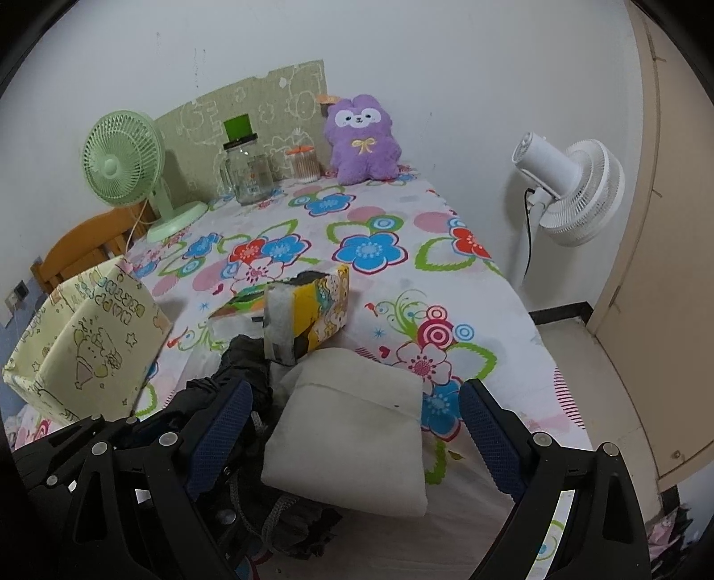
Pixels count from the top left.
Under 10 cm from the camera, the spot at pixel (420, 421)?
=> No
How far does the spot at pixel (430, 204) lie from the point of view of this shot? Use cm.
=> Approx. 36.9 cm
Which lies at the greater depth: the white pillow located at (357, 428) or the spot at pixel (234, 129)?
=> The spot at pixel (234, 129)
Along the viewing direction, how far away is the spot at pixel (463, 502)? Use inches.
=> Approx. 4.3 in
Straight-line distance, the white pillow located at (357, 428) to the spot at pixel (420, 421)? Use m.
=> Approx. 0.042 m
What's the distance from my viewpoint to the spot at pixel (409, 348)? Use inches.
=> Approx. 7.5 in
